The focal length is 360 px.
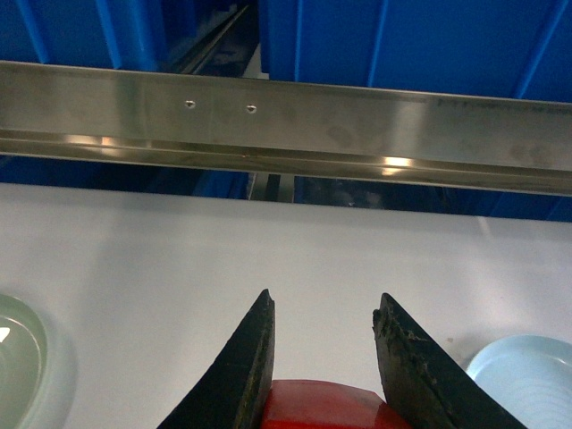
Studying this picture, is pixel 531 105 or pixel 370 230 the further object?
pixel 370 230

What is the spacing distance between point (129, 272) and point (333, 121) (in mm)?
265

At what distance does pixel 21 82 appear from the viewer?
0.33 meters

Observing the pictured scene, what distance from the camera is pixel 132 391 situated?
0.993 feet

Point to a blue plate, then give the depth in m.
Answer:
(523,380), 0.327 m

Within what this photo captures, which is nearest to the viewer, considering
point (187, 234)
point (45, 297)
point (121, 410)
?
point (121, 410)

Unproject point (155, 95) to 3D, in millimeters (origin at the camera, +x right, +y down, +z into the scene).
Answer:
(-124, -117, 328)

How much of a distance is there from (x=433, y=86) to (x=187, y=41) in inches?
9.04

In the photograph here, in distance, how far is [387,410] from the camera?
0.273 feet

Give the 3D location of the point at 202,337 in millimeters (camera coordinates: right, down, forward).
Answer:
(-85, 111, 341)

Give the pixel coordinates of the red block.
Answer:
(322, 405)

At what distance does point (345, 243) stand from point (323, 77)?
0.646 ft

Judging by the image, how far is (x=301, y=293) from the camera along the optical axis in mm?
380

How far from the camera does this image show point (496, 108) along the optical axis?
1.047ft

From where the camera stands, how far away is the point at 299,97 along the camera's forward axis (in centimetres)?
32.2

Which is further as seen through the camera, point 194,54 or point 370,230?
point 370,230

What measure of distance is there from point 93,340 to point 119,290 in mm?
56

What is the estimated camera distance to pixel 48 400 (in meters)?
0.29

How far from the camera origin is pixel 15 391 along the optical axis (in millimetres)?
287
